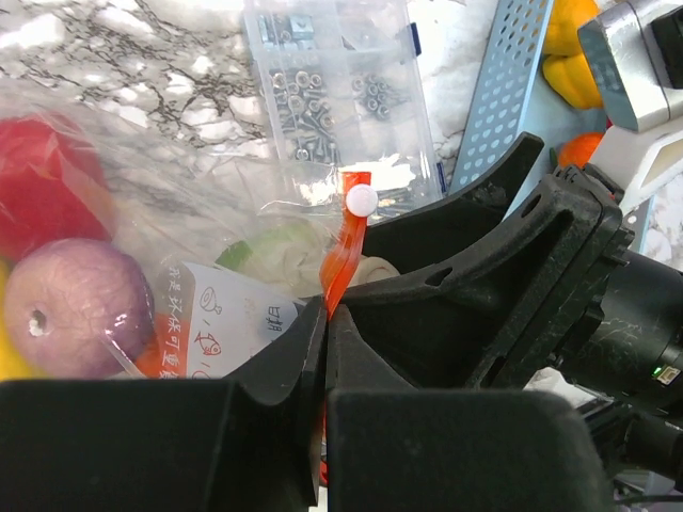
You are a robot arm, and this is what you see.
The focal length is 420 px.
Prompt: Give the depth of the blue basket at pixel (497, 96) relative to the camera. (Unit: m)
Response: 0.389

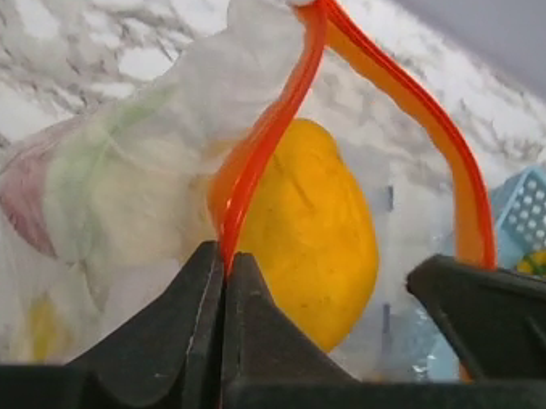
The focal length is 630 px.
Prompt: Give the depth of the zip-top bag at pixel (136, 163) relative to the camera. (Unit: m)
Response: 0.213

